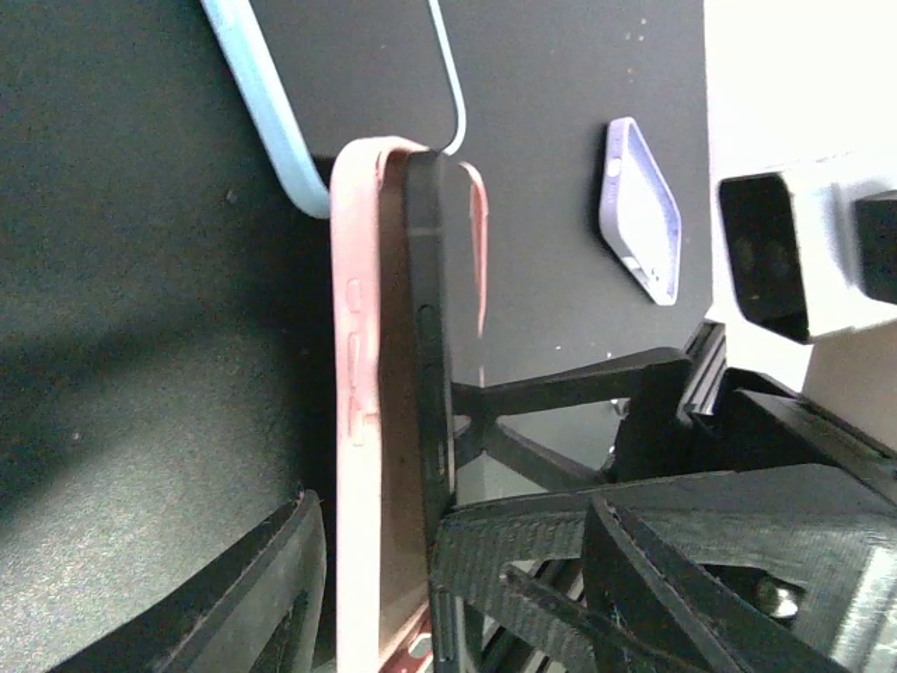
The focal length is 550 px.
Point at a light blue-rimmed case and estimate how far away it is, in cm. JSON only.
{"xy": [639, 216], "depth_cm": 35.6}
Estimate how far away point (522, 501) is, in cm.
11.3
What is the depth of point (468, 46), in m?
0.202
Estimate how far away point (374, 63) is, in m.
0.162
